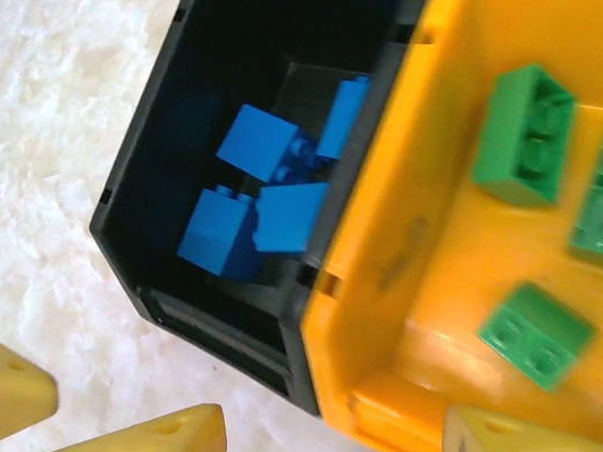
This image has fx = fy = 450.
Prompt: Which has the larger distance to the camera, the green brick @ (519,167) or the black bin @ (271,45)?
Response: black bin

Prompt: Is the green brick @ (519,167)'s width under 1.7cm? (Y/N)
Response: N

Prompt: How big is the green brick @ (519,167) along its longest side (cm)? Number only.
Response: 5.4

